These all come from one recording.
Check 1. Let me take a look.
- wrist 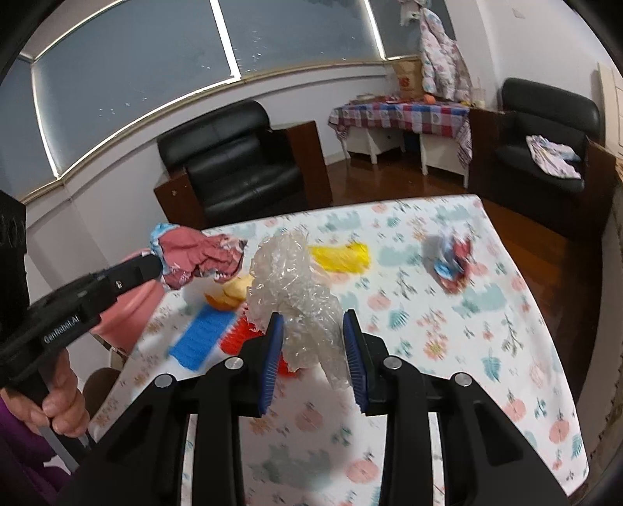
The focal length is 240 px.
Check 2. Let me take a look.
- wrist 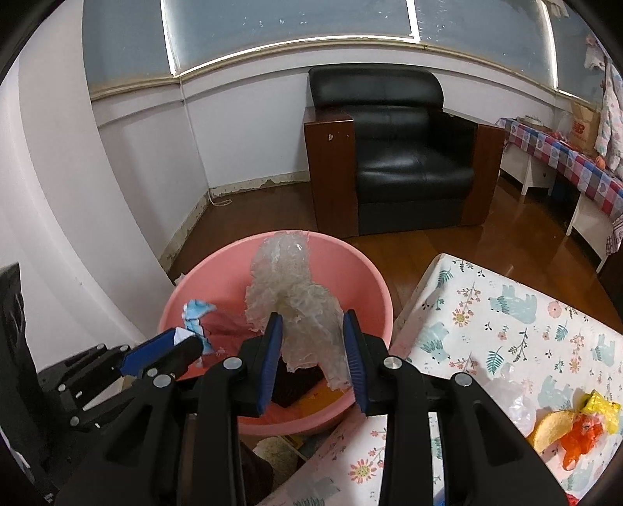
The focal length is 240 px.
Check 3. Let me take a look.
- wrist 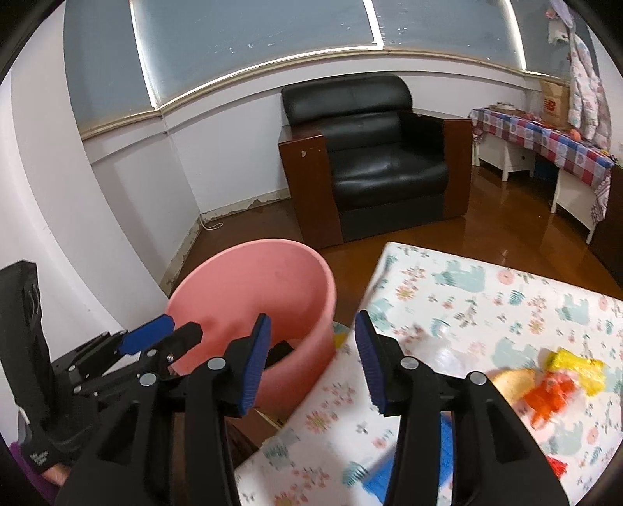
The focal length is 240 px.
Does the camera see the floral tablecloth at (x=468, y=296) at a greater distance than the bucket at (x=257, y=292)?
Nope.
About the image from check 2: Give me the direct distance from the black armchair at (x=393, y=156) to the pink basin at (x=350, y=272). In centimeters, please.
88.2 centimeters.
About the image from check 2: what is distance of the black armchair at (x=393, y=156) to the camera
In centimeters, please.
94.4 centimeters.
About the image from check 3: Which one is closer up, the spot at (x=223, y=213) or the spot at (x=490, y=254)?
The spot at (x=490, y=254).
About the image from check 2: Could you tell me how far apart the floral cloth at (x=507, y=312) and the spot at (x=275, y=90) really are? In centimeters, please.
160.2 centimeters.
